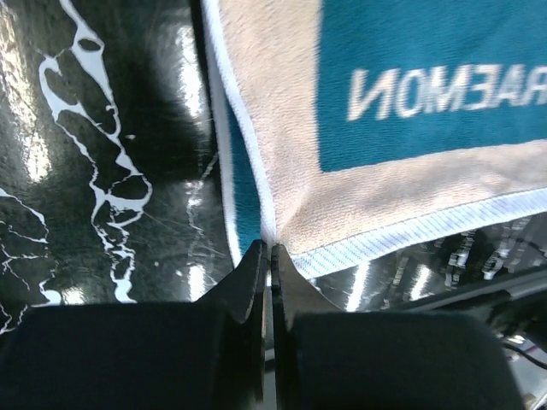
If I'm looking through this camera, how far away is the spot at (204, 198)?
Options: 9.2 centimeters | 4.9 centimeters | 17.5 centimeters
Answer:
17.5 centimeters
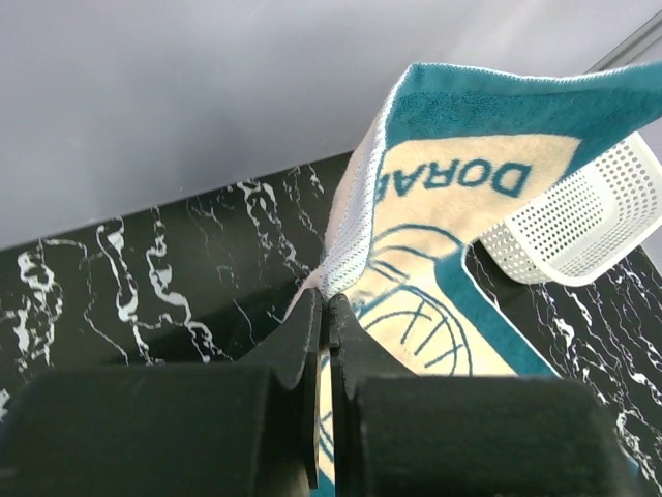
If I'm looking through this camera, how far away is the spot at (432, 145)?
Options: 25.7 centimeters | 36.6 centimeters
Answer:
25.7 centimeters
